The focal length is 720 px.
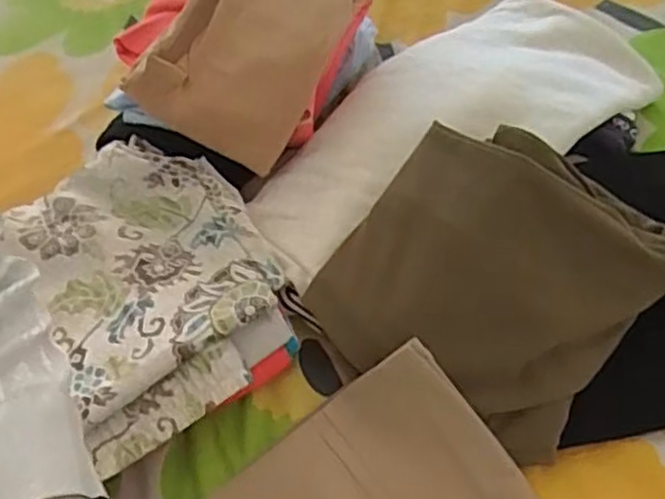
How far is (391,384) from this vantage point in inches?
23.59

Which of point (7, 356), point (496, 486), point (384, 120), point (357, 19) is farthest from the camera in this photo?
point (357, 19)

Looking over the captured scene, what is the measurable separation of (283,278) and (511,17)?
1.360 feet

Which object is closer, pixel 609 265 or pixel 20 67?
pixel 609 265

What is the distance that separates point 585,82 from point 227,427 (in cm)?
48.2

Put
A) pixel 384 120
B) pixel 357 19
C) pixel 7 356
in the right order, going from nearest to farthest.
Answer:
1. pixel 7 356
2. pixel 384 120
3. pixel 357 19

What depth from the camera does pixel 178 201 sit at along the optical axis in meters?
0.715

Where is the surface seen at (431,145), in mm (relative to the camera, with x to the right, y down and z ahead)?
(89, -94, 645)

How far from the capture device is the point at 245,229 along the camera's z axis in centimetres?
68.9

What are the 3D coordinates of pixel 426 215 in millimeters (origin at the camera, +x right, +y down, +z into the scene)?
(82, -30, 624)

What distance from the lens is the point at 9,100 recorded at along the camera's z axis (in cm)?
94.5

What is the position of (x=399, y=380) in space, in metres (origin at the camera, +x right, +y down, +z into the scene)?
(0.056, 0.108, 0.598)

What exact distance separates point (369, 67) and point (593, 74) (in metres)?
0.244

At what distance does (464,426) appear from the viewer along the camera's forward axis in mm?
590

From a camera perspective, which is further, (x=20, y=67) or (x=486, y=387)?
(x=20, y=67)

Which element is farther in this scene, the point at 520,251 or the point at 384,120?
the point at 384,120

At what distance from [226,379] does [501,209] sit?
272 millimetres

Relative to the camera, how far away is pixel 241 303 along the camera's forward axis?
63.8 centimetres

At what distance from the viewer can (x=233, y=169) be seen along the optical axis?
745 millimetres

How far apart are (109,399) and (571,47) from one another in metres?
0.585

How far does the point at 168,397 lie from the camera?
606 millimetres

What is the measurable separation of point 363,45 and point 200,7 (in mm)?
204

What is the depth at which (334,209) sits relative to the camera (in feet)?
2.284
